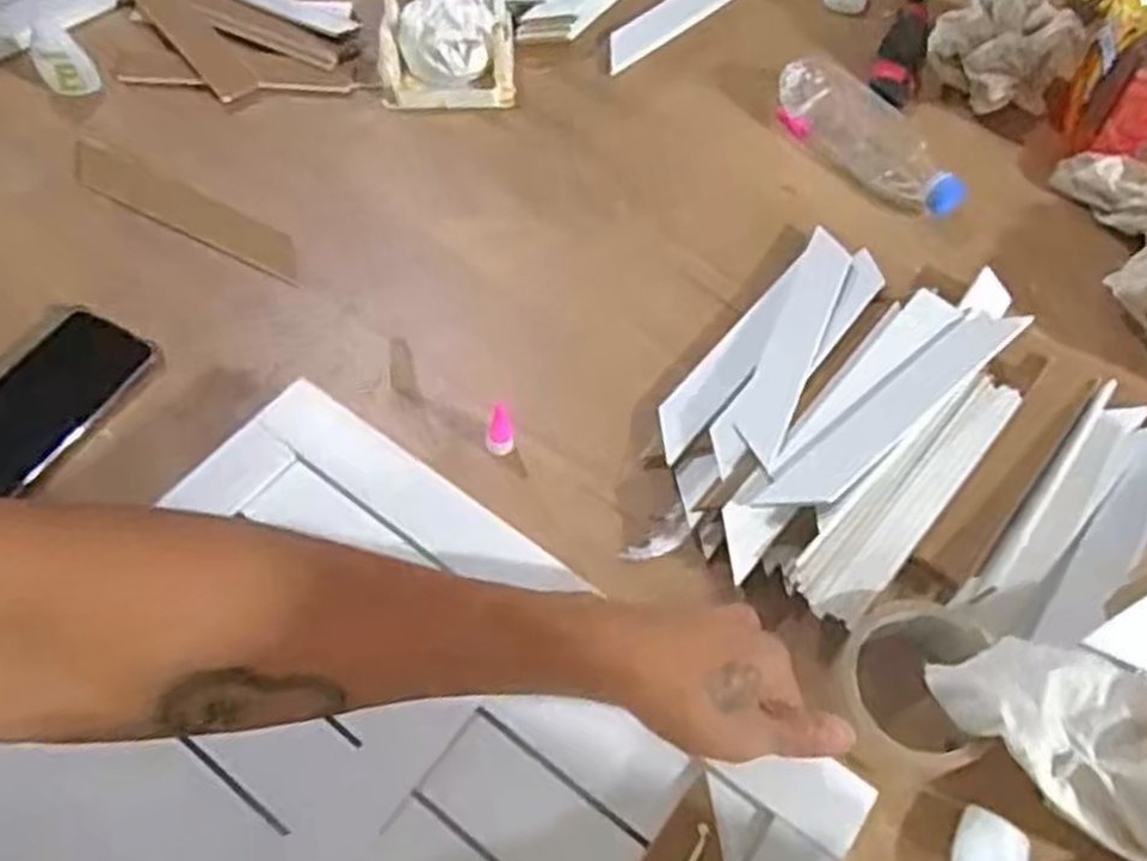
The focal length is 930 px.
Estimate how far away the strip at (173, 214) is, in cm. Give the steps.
Edge pixels: (74, 153), (297, 266)
Actual size ≈ 19.4 cm
Apparent size = √((297 - 74)² + (266 - 153)²) = 250 px
Depth = focal length · actual size / apparent size = 930 · 19.4 / 250 = 72.2 cm
